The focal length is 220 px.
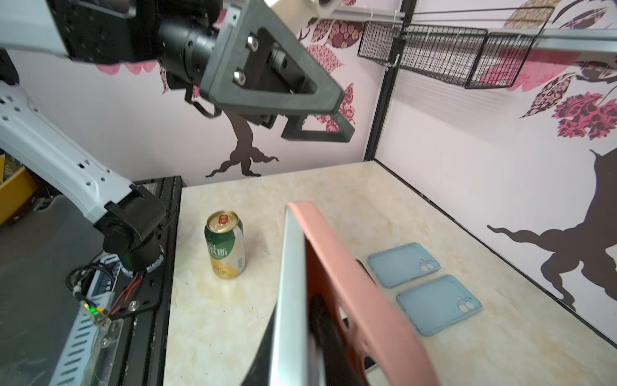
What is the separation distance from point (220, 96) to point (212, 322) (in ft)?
1.177

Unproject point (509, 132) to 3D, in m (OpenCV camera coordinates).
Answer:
(0.495, -0.112, 0.509)

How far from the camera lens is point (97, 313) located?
33.2 cm

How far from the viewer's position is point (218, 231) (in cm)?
36.4

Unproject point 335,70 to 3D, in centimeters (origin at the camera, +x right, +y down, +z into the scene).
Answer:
(11.7, -34.6, 70.6)

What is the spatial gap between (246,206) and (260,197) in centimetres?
5.2

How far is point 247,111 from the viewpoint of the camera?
0.455 feet

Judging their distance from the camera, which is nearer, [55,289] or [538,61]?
[55,289]

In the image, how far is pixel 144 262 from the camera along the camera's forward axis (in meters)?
0.376

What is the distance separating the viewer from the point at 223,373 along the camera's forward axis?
0.304 metres

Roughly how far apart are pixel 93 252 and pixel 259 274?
0.339 m

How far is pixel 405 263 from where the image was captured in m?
0.475

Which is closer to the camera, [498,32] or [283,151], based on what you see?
[498,32]

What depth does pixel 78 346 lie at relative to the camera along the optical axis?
0.312 metres

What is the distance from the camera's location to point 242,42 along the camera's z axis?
12.7 cm

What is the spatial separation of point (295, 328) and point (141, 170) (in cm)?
76.0

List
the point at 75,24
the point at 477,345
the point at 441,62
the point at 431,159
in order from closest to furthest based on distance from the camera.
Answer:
the point at 75,24, the point at 477,345, the point at 441,62, the point at 431,159
